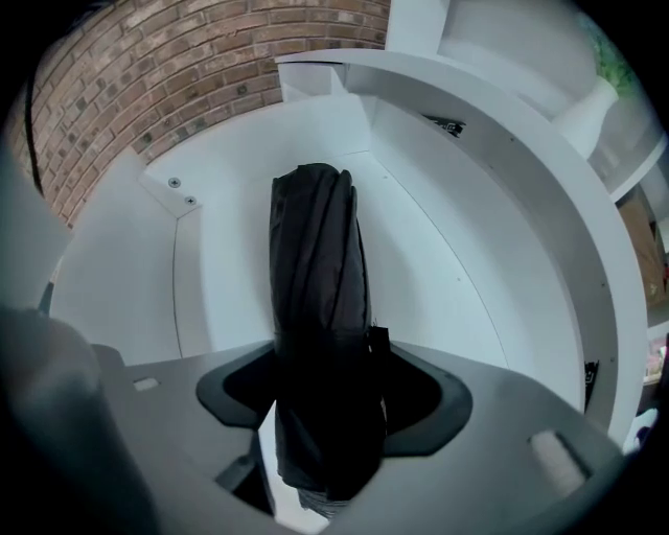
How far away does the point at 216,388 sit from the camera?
0.149 ft

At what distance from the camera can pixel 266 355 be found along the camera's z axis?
8.0 cm
